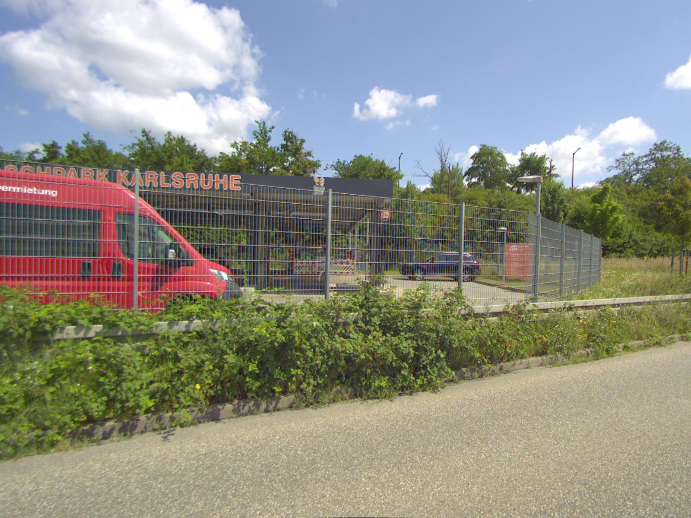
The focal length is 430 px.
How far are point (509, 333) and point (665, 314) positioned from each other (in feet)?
16.5

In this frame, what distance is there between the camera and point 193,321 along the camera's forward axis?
4.50m

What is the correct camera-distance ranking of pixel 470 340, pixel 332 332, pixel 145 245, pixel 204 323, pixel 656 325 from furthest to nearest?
pixel 656 325, pixel 145 245, pixel 470 340, pixel 332 332, pixel 204 323

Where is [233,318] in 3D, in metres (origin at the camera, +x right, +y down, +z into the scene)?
(-1.22, 0.63, 4.71)

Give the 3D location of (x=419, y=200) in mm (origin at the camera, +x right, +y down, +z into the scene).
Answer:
(6260, -4674, 35324)

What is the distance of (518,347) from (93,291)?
5.73 metres

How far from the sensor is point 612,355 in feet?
22.6

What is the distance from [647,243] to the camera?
112ft

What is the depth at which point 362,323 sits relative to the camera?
5.35 meters

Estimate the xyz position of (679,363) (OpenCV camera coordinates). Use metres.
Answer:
(5.11, 1.53, 6.24)

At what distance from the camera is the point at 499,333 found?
6014mm

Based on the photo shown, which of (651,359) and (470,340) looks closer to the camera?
(470,340)

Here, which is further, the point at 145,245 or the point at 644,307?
the point at 644,307

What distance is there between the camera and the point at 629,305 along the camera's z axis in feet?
27.0

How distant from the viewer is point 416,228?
36.4 m

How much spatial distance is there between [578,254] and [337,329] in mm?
11093

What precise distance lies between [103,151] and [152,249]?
65.1 m

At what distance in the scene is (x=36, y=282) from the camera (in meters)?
5.87

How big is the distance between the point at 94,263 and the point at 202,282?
58.2 inches

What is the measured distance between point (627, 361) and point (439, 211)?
36.6 m

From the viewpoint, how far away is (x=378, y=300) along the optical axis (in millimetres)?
5467

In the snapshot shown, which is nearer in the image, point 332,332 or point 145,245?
point 332,332

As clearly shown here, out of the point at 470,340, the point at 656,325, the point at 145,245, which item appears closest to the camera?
the point at 470,340
